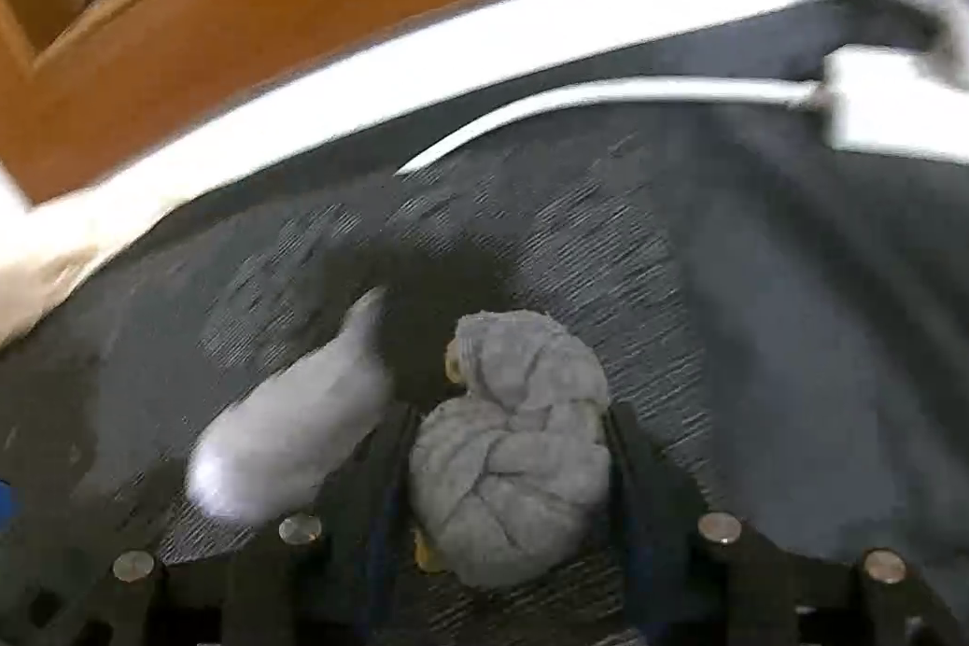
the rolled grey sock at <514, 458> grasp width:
0.037 m
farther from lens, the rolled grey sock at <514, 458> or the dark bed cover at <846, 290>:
the dark bed cover
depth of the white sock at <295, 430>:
0.170 m
